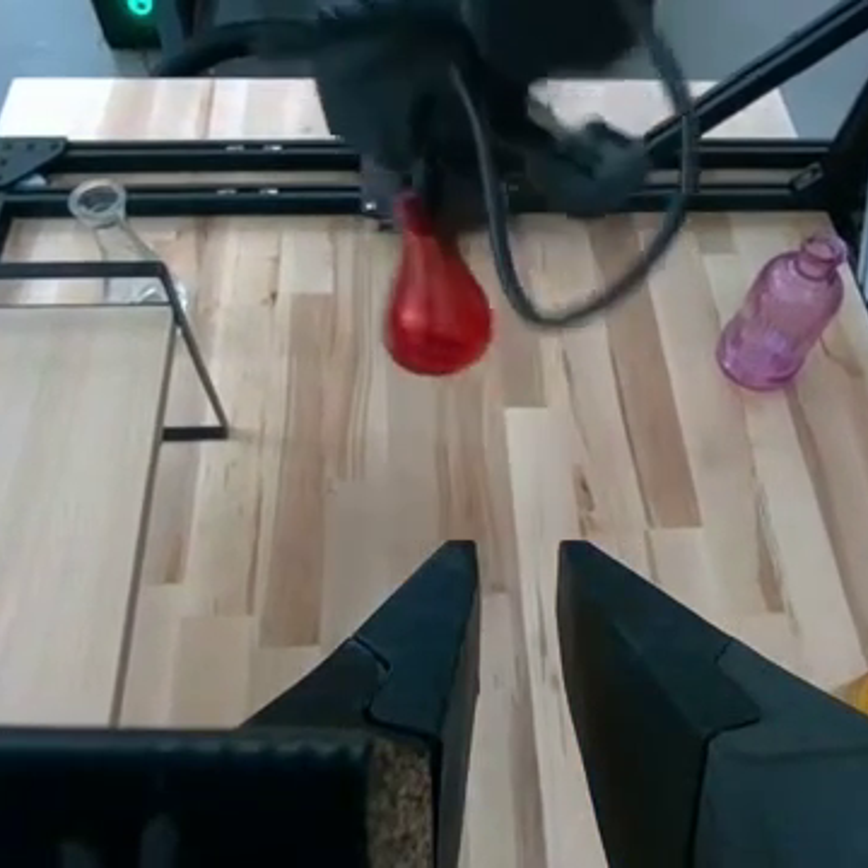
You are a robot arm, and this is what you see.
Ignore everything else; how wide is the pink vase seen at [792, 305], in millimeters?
59 mm
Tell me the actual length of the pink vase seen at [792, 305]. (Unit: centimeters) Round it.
13 cm
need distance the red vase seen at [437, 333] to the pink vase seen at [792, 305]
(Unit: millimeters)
267 mm
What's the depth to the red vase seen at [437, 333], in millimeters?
447 mm
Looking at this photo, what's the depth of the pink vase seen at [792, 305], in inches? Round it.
21 in
